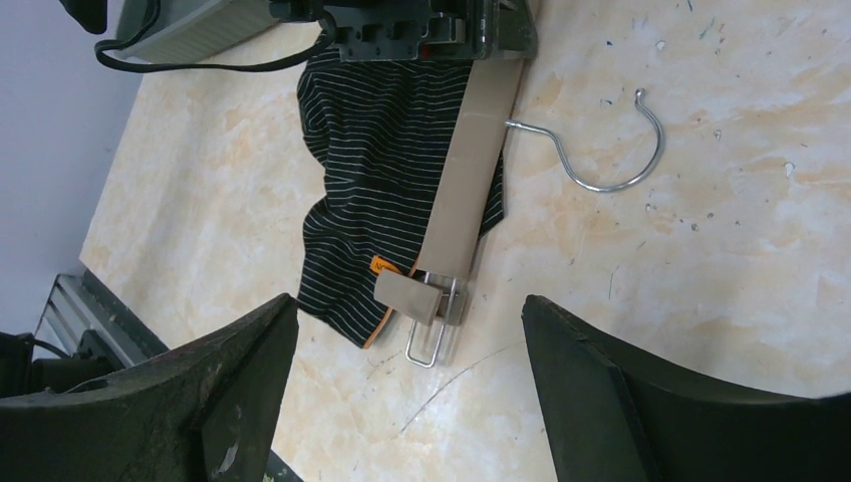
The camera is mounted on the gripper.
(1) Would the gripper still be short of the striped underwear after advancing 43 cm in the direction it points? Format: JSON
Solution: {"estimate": false}
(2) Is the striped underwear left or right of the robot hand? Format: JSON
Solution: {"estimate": "left"}
